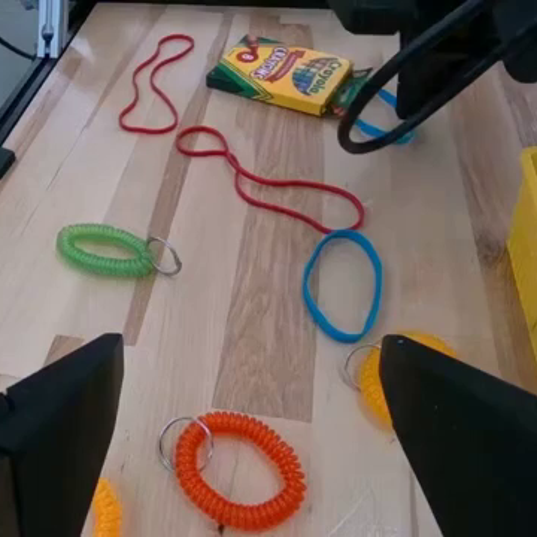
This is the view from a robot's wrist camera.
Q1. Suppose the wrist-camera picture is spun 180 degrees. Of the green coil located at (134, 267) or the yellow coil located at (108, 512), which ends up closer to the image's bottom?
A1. The green coil

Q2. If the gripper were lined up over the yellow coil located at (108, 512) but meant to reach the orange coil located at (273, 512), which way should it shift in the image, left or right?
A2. Right

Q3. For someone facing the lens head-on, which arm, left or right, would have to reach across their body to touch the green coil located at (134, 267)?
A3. Left

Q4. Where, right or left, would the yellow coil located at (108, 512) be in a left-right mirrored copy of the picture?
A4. Right

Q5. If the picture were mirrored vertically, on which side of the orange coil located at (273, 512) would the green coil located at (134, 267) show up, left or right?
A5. Left

